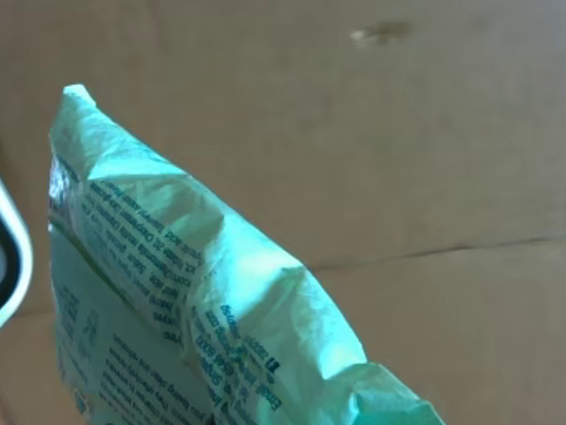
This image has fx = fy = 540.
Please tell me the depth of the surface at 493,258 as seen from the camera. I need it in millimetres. It's roughly 240 millimetres from the lens.
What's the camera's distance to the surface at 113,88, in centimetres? Its depth is about 22 centimetres.
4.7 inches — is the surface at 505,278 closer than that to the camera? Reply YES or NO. NO
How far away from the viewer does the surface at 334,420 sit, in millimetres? Its depth is about 68 millimetres.
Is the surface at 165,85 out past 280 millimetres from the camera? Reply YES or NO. NO
